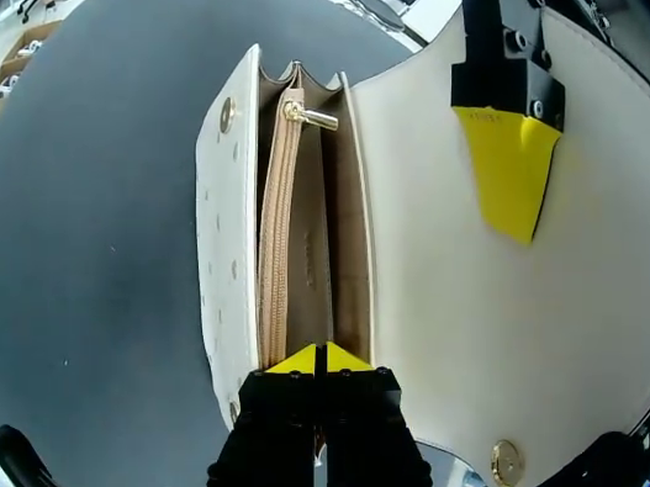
The point at x=180, y=64 — depth? Round it.
Around 8 inches

How far from the camera would you say the point at x=183, y=303 is? Round it.
Around 7 inches

How far is the point at x=138, y=153 from where the picture was taken? Round it.
Around 7 inches

Between the point at x=225, y=51 and the point at x=138, y=153, how far is it? Round it.
Around 6 inches

